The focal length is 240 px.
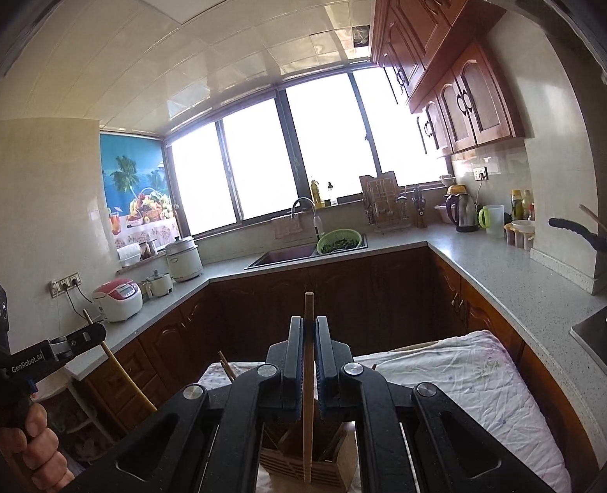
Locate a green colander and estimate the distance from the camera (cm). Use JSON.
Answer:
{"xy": [338, 242], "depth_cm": 164.4}

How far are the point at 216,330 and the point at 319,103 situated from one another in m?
2.036

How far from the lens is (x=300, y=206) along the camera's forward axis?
1970 millimetres

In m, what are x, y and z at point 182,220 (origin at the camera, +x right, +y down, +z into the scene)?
(-1.291, -0.291, 2.321)

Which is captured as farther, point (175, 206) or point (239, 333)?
point (175, 206)

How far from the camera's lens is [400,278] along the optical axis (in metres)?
1.290

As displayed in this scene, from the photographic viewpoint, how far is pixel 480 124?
2.415 feet

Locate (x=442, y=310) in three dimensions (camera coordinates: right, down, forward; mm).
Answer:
(723, 326, 1065)

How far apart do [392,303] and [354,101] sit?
66.66 inches

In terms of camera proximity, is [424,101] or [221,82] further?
[221,82]

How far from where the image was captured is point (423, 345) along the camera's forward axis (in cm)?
49.8

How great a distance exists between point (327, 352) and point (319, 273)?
1314mm

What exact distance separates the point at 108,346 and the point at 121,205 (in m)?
1.320

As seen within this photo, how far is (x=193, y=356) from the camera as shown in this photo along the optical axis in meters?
1.243

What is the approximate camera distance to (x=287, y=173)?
2078mm

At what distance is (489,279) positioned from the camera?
0.604 meters

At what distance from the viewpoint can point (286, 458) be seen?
21.4cm

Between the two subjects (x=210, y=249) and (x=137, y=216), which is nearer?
(x=137, y=216)
